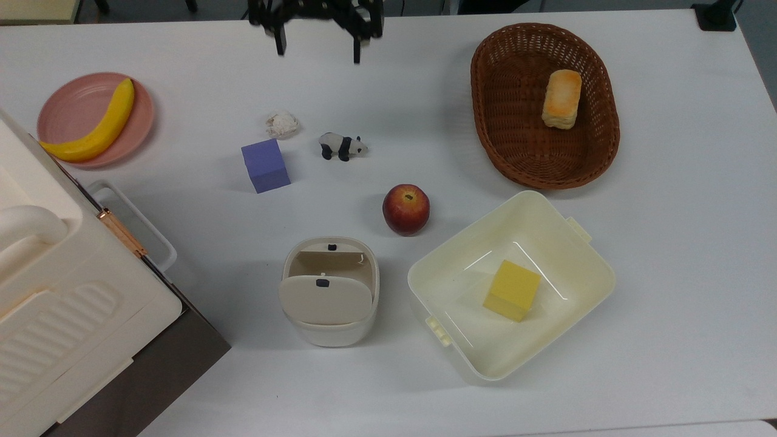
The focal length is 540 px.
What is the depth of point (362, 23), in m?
0.617
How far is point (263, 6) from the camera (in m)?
0.615
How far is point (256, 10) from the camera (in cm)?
59.5
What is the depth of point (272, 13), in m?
0.619
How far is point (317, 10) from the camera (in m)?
0.588
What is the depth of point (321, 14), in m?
0.592
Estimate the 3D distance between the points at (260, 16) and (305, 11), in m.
0.052
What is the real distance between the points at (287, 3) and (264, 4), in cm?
4.2
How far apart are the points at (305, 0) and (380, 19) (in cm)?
8.9
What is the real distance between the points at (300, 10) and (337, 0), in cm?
4.1
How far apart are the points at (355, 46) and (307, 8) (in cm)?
7.0
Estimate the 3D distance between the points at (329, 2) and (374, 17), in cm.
5.1
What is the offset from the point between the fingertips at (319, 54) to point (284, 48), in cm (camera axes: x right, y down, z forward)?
-4.2, -0.5, -0.4
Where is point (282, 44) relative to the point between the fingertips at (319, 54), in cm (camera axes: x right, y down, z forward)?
-4.2, -0.7, -1.5
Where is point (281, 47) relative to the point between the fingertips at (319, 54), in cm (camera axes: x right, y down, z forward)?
-4.4, -0.3, -1.5
